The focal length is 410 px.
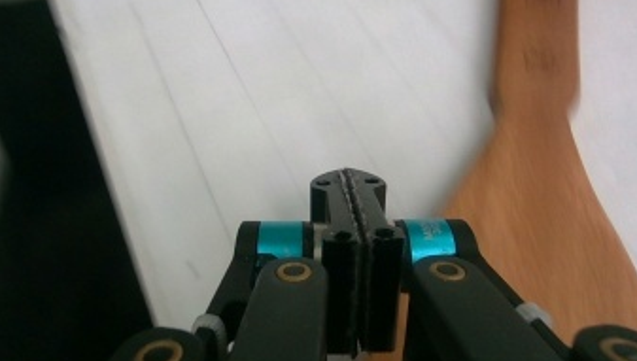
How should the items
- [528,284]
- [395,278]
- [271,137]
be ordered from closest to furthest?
1. [395,278]
2. [528,284]
3. [271,137]

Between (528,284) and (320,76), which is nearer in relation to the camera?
(528,284)

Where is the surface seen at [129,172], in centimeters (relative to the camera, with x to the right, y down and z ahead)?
(-6.0, -0.2, 12.7)

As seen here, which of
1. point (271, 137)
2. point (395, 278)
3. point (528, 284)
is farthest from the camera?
point (271, 137)

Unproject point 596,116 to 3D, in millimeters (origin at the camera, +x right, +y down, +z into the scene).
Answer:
(83, -19, 126)

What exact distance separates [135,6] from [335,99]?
8.9 centimetres

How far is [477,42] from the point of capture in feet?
0.460

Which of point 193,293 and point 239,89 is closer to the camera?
point 193,293

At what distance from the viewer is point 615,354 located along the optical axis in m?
0.051

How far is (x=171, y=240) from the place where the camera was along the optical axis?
117mm

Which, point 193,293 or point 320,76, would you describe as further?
point 320,76

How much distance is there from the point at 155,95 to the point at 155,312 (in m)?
0.073

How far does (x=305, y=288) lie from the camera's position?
6.2cm

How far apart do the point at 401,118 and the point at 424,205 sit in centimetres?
2.9

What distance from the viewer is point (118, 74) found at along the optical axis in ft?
0.470

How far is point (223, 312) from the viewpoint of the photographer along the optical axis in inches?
2.62

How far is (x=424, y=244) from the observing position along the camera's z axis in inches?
2.92

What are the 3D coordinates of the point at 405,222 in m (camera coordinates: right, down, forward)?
(0.016, 0.008, 0.079)

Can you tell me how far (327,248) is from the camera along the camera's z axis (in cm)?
7.3

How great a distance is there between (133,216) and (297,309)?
8.3cm

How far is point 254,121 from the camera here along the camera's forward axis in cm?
13.2

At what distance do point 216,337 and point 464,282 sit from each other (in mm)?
39

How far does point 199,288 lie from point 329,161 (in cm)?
5.2
